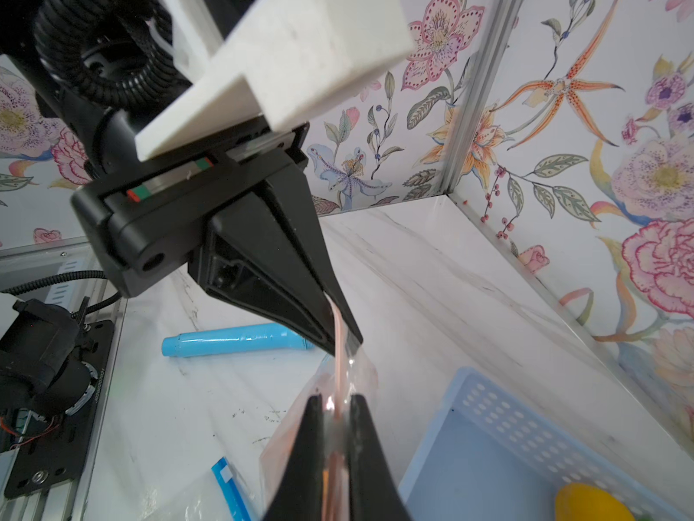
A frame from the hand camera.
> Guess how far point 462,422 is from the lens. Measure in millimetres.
395 mm
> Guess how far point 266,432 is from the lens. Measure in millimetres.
371 mm
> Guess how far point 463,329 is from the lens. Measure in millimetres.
492 mm
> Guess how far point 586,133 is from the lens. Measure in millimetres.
469 mm
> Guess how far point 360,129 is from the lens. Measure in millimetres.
619 mm
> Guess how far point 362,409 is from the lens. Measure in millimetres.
86 mm
